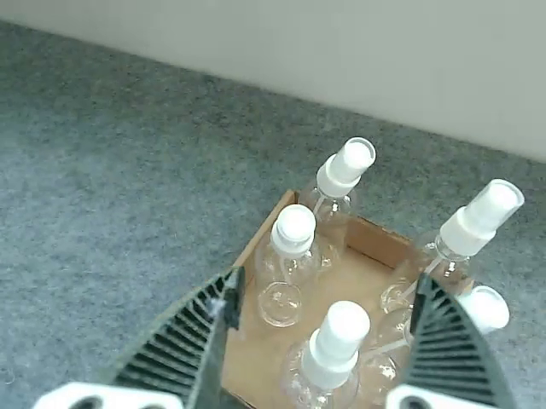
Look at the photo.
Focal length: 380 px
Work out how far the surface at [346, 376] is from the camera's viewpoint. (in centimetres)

17.4 cm

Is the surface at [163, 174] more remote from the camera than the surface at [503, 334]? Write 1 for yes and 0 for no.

1

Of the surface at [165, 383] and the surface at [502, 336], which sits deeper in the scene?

the surface at [502, 336]

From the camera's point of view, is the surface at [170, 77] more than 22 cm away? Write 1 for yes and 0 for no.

1

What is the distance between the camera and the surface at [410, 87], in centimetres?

38.7 cm

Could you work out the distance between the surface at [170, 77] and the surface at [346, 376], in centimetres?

38.5 cm

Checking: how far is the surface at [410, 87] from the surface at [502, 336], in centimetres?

24.1 cm

